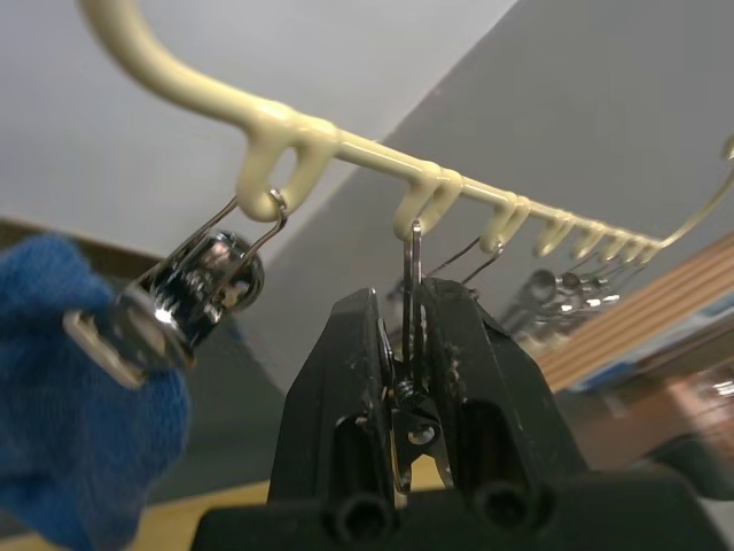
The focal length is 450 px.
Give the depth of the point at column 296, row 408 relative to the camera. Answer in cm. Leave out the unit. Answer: 6.9
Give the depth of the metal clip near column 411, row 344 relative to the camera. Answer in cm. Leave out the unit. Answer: 9.5
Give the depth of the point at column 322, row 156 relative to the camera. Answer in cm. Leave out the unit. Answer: 10.0
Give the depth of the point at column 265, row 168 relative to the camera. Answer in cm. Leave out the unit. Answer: 9.6
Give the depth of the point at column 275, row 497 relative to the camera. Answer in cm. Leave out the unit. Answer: 6.2
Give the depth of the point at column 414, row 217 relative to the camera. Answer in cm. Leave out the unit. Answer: 11.1
